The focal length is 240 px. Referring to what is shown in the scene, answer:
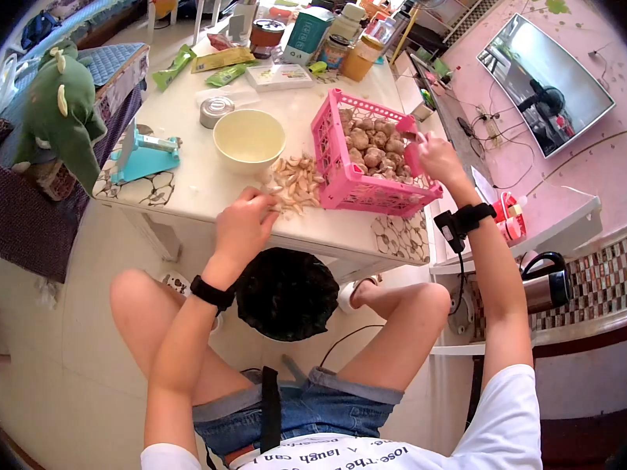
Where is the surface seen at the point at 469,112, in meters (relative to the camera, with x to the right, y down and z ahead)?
(1.314, -1.052, 1.527)

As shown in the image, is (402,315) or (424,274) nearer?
(402,315)

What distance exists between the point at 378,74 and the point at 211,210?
840mm

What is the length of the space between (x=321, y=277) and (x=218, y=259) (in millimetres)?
363

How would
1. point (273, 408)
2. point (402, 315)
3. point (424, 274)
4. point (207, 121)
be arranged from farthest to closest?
point (424, 274), point (402, 315), point (207, 121), point (273, 408)

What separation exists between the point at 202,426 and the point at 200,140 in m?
0.51

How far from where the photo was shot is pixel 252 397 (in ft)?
1.11

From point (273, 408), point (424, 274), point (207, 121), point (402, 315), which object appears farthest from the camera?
point (424, 274)

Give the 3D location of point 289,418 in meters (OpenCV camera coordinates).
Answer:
(-0.041, 0.300, 0.309)

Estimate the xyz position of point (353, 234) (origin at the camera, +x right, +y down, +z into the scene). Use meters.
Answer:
(0.075, -0.002, 0.442)

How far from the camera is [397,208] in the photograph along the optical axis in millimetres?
481

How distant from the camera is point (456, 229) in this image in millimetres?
326

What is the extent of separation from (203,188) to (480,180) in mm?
1384

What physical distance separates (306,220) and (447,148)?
27.0 cm

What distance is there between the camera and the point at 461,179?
0.30m

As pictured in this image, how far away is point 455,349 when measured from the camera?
3.129ft

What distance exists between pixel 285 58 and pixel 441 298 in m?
0.75

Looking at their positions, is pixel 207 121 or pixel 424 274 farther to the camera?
pixel 424 274

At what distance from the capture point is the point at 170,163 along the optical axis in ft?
1.11

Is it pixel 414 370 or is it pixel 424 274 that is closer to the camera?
pixel 414 370

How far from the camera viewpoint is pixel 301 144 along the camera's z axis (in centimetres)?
48.4

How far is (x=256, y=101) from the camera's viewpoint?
0.47 metres

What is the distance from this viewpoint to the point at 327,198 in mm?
416
